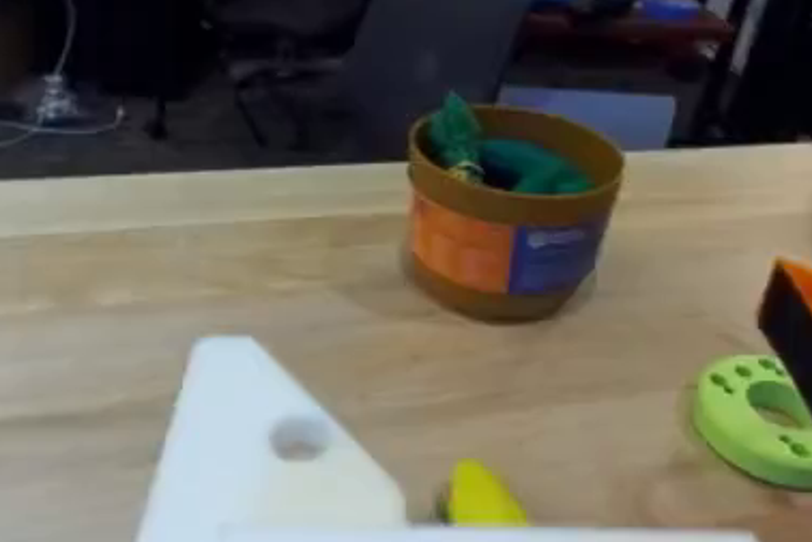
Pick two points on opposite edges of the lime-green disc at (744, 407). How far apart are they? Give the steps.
Actual size ~ 8.2 cm
Endpoints: (717, 359), (789, 488)
Apparent size = sqrt((789 - 717)**2 + (488 - 359)**2) = 148 px
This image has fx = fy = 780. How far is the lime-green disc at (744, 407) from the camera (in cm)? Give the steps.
Distance from the camera = focal length * actual size / apparent size = 780 * 8.2 / 148 = 43.2 cm
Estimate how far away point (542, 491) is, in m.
0.39
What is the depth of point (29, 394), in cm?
41.9
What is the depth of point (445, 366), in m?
0.47
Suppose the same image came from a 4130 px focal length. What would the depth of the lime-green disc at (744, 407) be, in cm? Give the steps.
Distance from the camera = focal length * actual size / apparent size = 4130 * 8.2 / 148 = 228.8 cm
